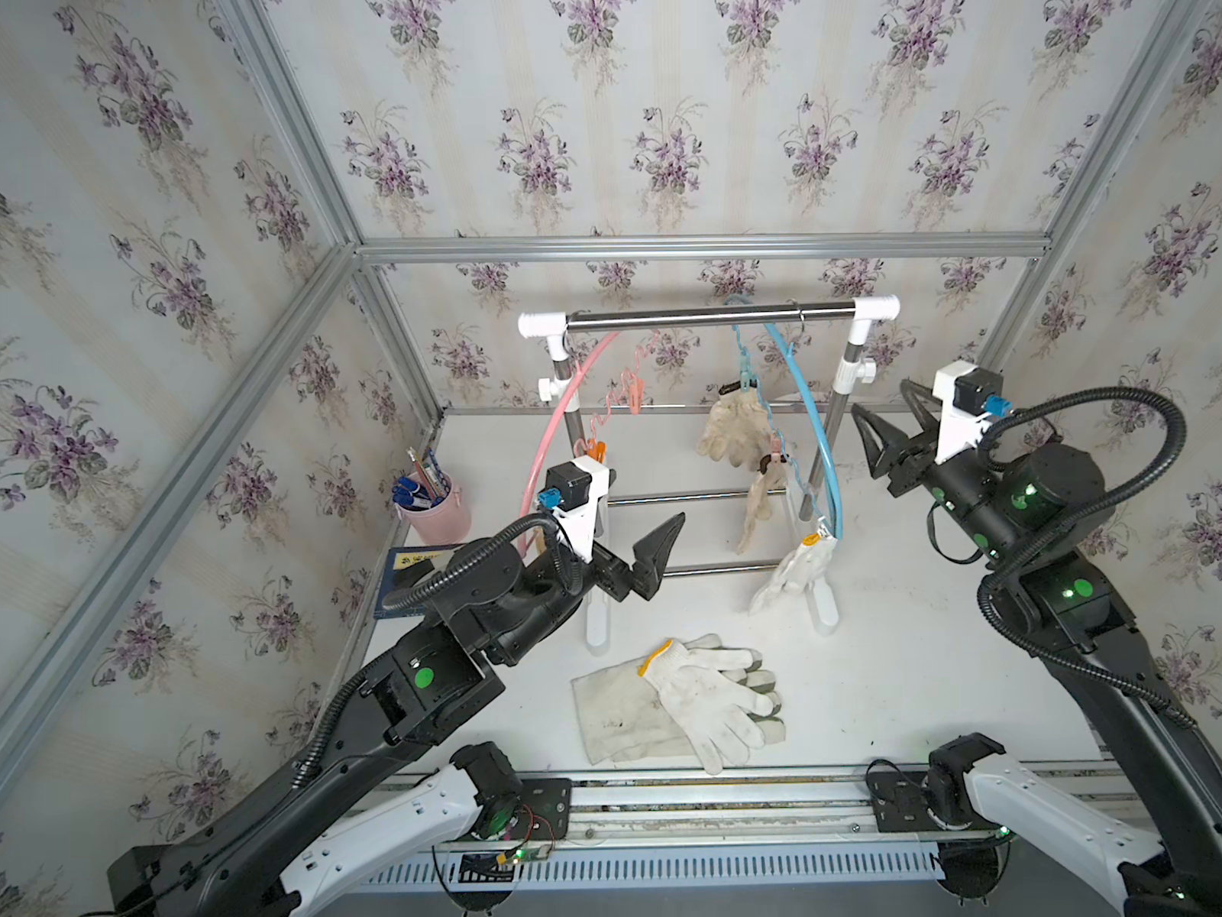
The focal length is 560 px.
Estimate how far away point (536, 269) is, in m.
1.04
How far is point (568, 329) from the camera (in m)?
0.63
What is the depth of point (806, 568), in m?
0.84
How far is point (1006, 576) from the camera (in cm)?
46.3
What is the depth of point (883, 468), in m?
0.56
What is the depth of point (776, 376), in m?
1.25
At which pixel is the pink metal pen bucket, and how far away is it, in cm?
(452, 510), 93.7 cm
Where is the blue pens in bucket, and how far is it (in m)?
(427, 488), 0.978 m
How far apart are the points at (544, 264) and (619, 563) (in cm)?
73.1
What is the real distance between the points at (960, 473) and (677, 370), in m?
0.77
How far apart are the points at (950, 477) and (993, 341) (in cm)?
75.8
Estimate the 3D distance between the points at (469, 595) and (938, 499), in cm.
43.1
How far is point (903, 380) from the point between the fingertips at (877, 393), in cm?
3.2
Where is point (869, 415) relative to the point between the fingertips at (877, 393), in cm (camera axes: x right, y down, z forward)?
-2.1, 2.6, -3.5
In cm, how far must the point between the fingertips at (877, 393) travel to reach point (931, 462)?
10.4
